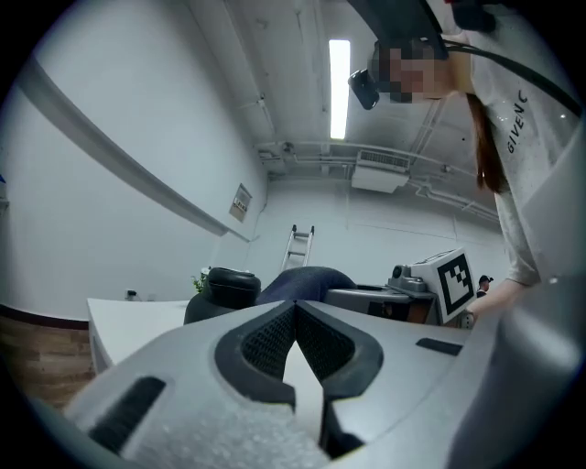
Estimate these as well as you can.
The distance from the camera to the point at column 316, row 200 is 114 inches.
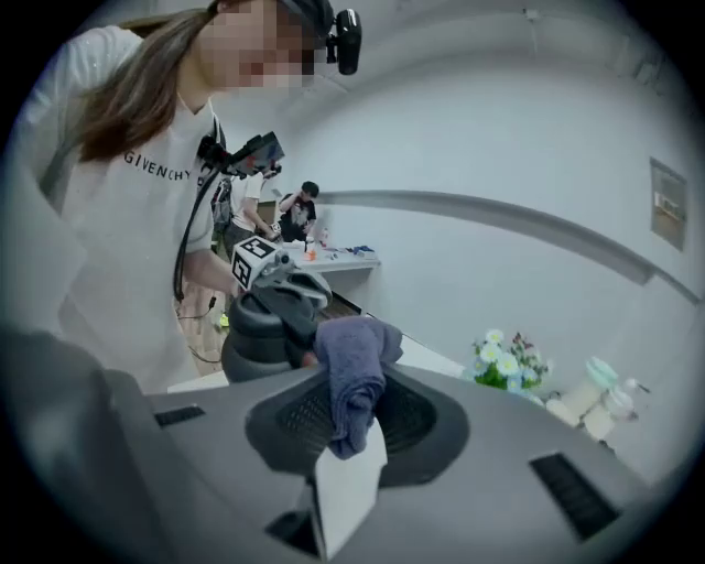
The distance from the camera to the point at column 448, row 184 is 45 inches.
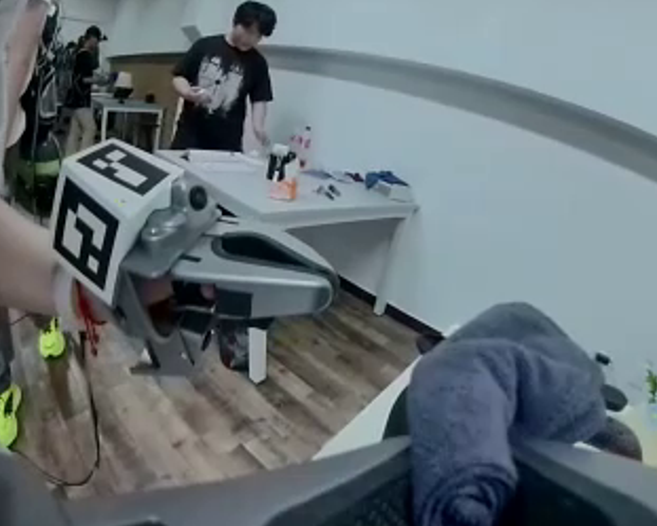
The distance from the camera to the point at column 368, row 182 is 73 inches.
